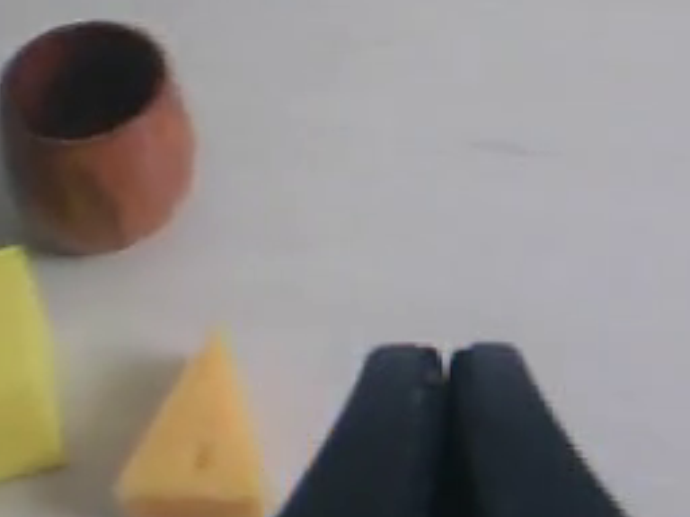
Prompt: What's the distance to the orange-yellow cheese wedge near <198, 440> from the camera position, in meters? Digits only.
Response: 0.483

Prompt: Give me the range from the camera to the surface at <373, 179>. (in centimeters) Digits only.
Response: 58.8

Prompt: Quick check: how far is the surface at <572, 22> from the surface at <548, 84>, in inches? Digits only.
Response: 1.7

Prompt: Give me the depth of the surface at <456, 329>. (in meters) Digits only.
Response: 0.542

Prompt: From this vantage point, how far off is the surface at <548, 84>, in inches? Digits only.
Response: 24.1

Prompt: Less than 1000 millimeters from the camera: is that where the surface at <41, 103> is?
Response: Yes.

